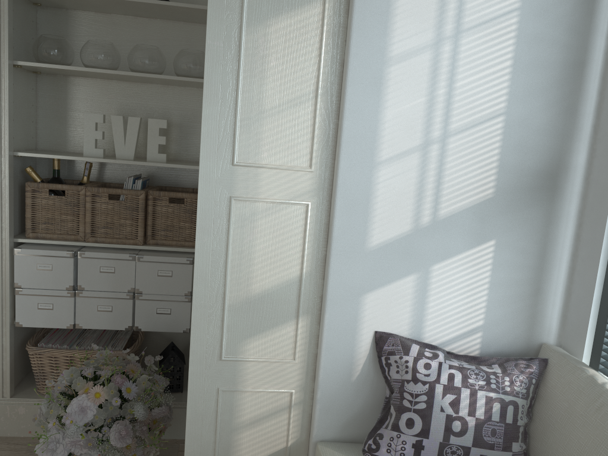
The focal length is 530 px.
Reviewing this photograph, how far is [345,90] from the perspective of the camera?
1518 mm

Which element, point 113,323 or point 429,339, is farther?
point 113,323

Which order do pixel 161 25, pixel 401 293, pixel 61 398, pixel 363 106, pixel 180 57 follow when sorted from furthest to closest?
pixel 161 25 → pixel 180 57 → pixel 61 398 → pixel 401 293 → pixel 363 106

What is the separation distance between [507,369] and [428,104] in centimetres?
83

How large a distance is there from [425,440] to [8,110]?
2.19 metres

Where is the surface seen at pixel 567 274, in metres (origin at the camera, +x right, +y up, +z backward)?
(0.84, -0.15, -1.69)

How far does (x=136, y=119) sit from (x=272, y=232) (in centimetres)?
131

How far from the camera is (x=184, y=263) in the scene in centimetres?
252

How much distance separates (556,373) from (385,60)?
3.47ft

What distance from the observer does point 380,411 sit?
5.56 ft

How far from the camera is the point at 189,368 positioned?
164cm

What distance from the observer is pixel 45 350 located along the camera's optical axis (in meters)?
2.55

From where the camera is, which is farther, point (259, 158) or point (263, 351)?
point (263, 351)

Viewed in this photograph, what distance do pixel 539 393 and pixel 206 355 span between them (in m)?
1.03

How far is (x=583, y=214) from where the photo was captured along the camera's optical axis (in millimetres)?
1657

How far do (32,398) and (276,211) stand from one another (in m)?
1.82

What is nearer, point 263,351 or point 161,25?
point 263,351

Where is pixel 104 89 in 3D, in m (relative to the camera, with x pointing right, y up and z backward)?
(-1.04, 0.72, -2.74)

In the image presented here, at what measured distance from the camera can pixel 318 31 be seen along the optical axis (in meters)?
1.52

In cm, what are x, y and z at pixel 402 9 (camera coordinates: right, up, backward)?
(28, 62, -150)

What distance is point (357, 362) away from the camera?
1.66 meters

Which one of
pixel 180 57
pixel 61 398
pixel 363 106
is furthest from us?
pixel 180 57

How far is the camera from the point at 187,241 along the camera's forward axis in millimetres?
2633
